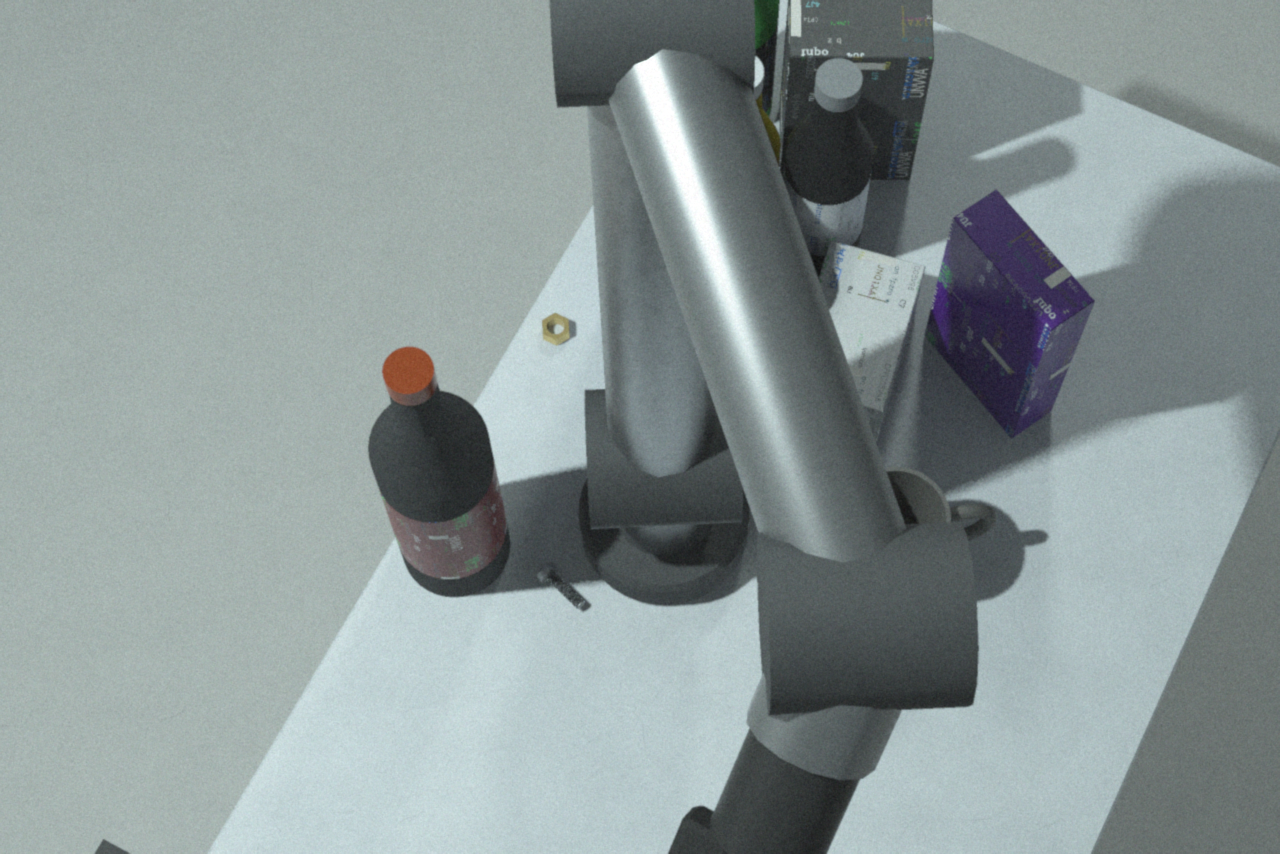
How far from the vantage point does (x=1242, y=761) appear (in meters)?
2.329

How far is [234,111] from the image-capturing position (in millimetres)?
2652

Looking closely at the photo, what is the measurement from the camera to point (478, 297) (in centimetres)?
255.1

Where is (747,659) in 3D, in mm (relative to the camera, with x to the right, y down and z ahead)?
(74, 159, 1518)

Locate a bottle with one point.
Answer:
[830, 162]

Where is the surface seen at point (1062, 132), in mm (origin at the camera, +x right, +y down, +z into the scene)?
(319, -222, 1673)

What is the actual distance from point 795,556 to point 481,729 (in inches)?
20.09

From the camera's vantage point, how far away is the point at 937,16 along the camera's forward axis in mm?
2687

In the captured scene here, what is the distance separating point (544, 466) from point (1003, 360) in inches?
13.00

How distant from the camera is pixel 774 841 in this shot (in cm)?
108.5

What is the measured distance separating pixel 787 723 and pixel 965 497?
0.529 meters

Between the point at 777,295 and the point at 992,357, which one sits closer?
the point at 777,295

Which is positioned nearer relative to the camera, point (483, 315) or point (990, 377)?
point (990, 377)

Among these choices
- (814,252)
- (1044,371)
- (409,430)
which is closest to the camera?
(409,430)

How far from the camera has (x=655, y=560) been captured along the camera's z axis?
1510mm

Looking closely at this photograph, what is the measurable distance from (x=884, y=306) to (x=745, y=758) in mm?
529

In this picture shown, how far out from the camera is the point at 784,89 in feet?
5.215

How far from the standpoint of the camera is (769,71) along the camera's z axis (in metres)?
1.614
